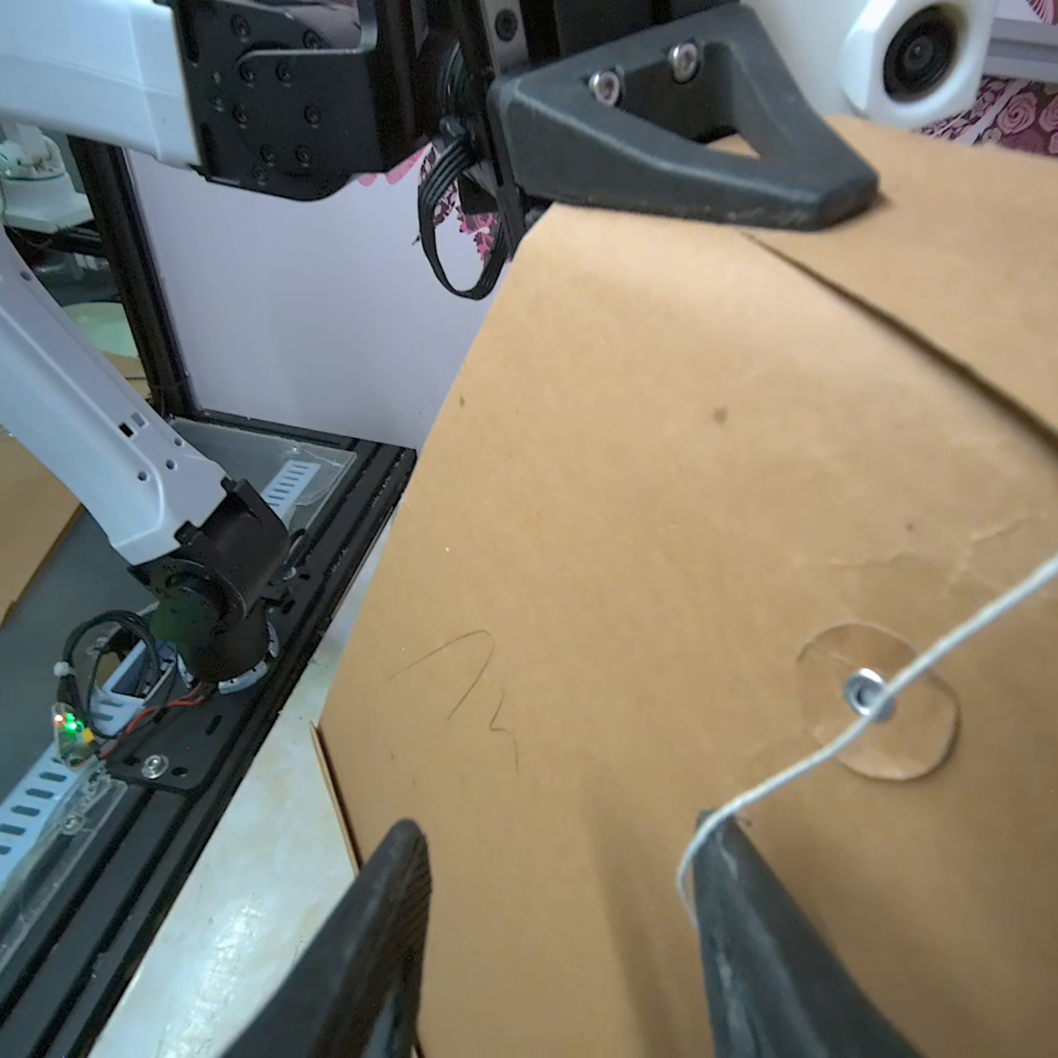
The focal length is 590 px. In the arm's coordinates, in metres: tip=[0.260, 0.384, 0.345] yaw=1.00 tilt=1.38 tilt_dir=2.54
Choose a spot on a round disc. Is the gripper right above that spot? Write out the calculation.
Round disc: at (905, 743)
Going straight down, the gripper lands at: (502, 1030)
Gap right in the picture ~ 0.046 m
Gap up in the picture ~ 0.003 m
Picture right, in the arm's axes = (cos(yaw), sin(yaw)) = (cos(1.00), sin(1.00)) = (0.540, 0.841)
Picture up, in the arm's axes = (-sin(yaw), cos(yaw)) = (-0.841, 0.540)
Move = gap right * picture right + gap up * picture up = 0.046 * (0.540, 0.841) + 0.003 * (-0.841, 0.540) = (0.022, 0.040) m
Target = tip + move = (0.260, 0.384) + (0.022, 0.040) = (0.282, 0.424) m
Distance to move = sqrt(0.022**2 + 0.040**2) = 0.046 m
Lined up (within 0.02 m)? 0.046 >= 0.02, so no
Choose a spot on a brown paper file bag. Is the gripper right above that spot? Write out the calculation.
Brown paper file bag: at (746, 450)
Going straight down, the gripper lands at: (502, 1030)
Gap right in the picture ~ 0.025 m
Gap up in the picture ~ 0.044 m
Picture right, in the arm's axes = (cos(yaw), sin(yaw)) = (cos(1.00), sin(1.00)) = (0.540, 0.841)
Picture up, in the arm's axes = (-sin(yaw), cos(yaw)) = (-0.841, 0.540)
Move = gap right * picture right + gap up * picture up = 0.025 * (0.540, 0.841) + 0.044 * (-0.841, 0.540) = (-0.024, 0.045) m
Target = tip + move = (0.260, 0.384) + (-0.024, 0.045) = (0.236, 0.429) m
Distance to move = sqrt((-0.024)**2 + 0.045**2) = 0.051 m
Lined up (within 0.02 m)? 0.051 >= 0.02, so no
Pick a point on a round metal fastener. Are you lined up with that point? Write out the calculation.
Round metal fastener: at (687, 56)
Going straight down, the gripper lands at: (502, 1030)
Gap right in the picture ~ 0.014 m
Gap up in the picture ~ 0.121 m
Picture right, in the arm's axes = (cos(yaw), sin(yaw)) = (cos(1.00), sin(1.00)) = (0.540, 0.841)
Picture up, in the arm's axes = (-sin(yaw), cos(yaw)) = (-0.841, 0.540)
Move = gap right * picture right + gap up * picture up = 0.014 * (0.540, 0.841) + 0.121 * (-0.841, 0.540) = (-0.094, 0.077) m
Target = tip + move = (0.260, 0.384) + (-0.094, 0.077) = (0.166, 0.461) m
Distance to move = sqrt((-0.094)**2 + 0.077**2) = 0.122 m
Lined up (within 0.02 m)? 0.122 >= 0.02, so no
